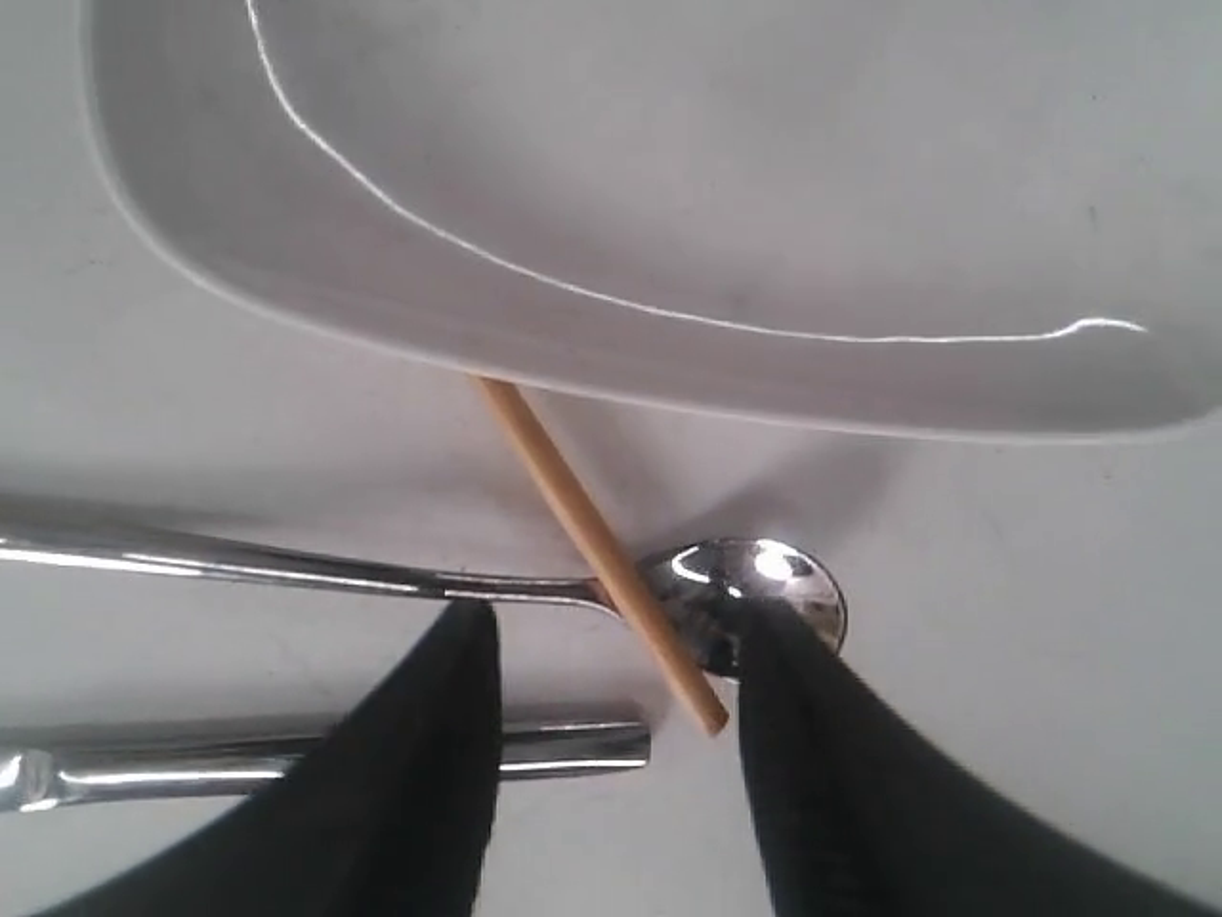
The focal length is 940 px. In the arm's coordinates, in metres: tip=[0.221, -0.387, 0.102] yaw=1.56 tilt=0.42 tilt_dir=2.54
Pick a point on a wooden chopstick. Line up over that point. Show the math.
Wooden chopstick: pixel (569, 505)
Where the gripper would land: (532, 570)
Gap right in the picture ≈ 0.007 m
Gap up in the picture ≈ 0.014 m
Picture right, in the arm's axes = (cos(yaw), sin(yaw)) = (cos(1.56), sin(1.56)) = (0.011, 1.000)
Picture up, in the arm's axes = (-sin(yaw), cos(yaw)) = (-1.000, 0.011)
Move = gap right · picture right + gap up · picture up = 0.007 · (0.011, 1.000) + 0.014 · (-1.000, 0.011) = (-0.014, 0.007) m
New position = tip + move = (0.221, -0.387) + (-0.014, 0.007) = (0.207, -0.380) m
Length of the move = √((-0.014)² + 0.007²) = 0.016 m
Lined up already (within 0.02 m)? 0.016 < 0.02, so yes
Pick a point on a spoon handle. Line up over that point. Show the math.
Spoon handle: pixel (96, 545)
Where the gripper would land: (532, 570)
Gap right in the picture ≈ -0.078 m
Gap up in the picture ≈ 0.008 m
Picture right, in the arm's axes = (cos(yaw), sin(yaw)) = (cos(1.56), sin(1.56)) = (0.011, 1.000)
Picture up, in the arm's axes = (-sin(yaw), cos(yaw)) = (-1.000, 0.011)
Move = gap right · picture right + gap up · picture up = -0.078 · (0.011, 1.000) + 0.008 · (-1.000, 0.011) = (-0.009, -0.078) m
New position = tip + move = (0.221, -0.387) + (-0.009, -0.078) = (0.212, -0.465) m
Length of the move = √((-0.009)² + (-0.078)²) = 0.079 m
Lined up already (within 0.02 m)? 0.079 ≥ 0.02, so no
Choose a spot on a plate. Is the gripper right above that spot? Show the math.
Plate: pixel (930, 218)
Where the gripper would land: (532, 570)
Gap right in the picture ≈ 0.085 m
Gap up in the picture ≈ 0.073 m
Picture right, in the arm's axes = (cos(yaw), sin(yaw)) = (cos(1.56), sin(1.56)) = (0.011, 1.000)
Picture up, in the arm's axes = (-sin(yaw), cos(yaw)) = (-1.000, 0.011)
Move = gap right · picture right + gap up · picture up = 0.085 · (0.011, 1.000) + 0.073 · (-1.000, 0.011) = (-0.072, 0.086) m
New position = tip + move = (0.221, -0.387) + (-0.072, 0.086) = (0.149, -0.301) m
Length of the move = √((-0.072)² + 0.086²) = 0.112 m
Lined up (within 0.02 m)? 0.112 ≥ 0.02, so no
